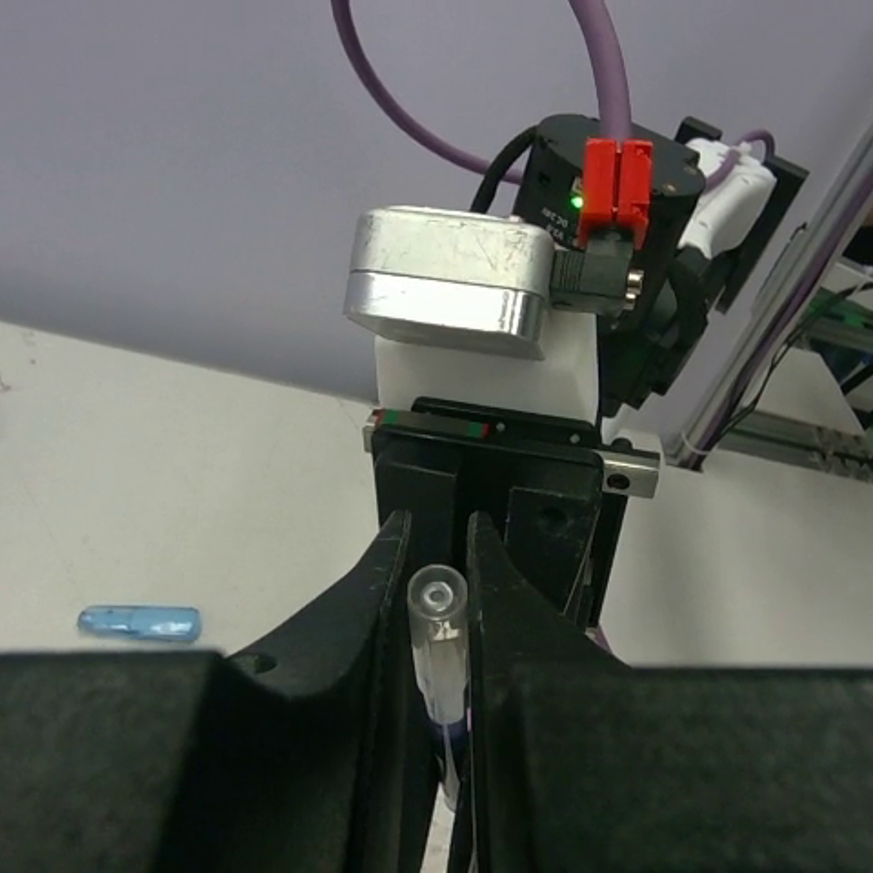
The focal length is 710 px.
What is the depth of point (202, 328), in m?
0.797
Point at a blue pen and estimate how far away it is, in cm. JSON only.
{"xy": [130, 622], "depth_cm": 52.7}
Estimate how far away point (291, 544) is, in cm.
63.4
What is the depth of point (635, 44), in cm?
60.8
